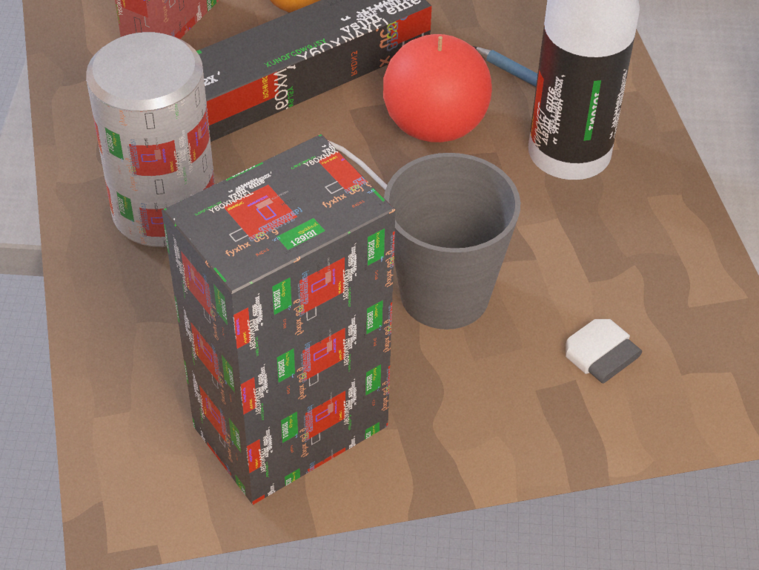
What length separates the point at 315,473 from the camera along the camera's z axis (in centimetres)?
78.4

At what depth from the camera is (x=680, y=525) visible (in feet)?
5.097

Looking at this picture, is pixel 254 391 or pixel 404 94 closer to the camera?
pixel 254 391

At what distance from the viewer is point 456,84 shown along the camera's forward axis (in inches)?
35.59

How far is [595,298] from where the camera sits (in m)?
0.867

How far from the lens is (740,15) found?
3.419 feet

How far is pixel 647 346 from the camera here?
84.4cm

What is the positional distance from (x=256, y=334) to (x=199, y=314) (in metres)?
0.040

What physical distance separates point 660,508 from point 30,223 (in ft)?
2.938

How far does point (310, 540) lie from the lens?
153.4 cm

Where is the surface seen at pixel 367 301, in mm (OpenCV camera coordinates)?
(-6, 8, 706)

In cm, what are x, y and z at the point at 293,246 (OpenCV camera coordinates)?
(-3.9, -1.7, 65.1)

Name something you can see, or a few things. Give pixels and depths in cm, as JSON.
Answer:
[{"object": "plug", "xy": [602, 349], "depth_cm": 82.9}, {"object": "can", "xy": [150, 129], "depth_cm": 80.7}]

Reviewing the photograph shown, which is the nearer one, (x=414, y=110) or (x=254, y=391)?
(x=254, y=391)

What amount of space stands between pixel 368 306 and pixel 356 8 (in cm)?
33.7

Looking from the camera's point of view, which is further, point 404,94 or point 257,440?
point 404,94

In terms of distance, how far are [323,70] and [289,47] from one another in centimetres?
2.9

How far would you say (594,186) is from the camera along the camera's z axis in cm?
92.8
